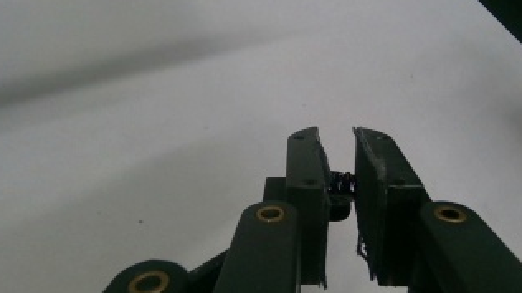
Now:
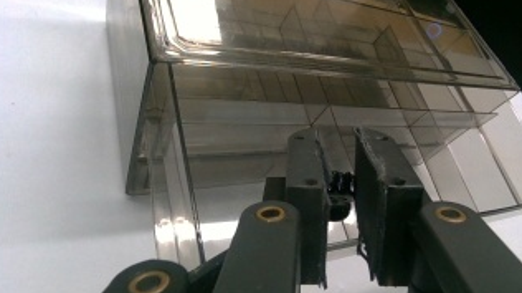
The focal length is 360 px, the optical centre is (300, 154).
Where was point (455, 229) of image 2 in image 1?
on the gripper
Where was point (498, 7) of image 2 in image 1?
out of view
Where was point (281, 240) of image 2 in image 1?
on the gripper
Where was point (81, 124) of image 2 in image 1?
out of view
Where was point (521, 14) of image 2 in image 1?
out of view
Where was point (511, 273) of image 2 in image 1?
on the gripper
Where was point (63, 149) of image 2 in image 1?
out of view
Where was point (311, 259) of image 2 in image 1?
on the gripper
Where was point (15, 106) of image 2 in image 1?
out of view
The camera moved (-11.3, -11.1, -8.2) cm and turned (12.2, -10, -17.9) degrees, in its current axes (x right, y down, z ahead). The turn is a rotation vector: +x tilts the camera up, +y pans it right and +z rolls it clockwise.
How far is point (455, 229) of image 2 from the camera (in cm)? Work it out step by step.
Same point in image 1: it moves with the camera, so can't triangulate
Depth ≈ 6.9 cm
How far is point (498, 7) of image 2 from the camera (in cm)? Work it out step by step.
Same point in image 1: out of view, so can't triangulate
Depth ≈ 112.6 cm
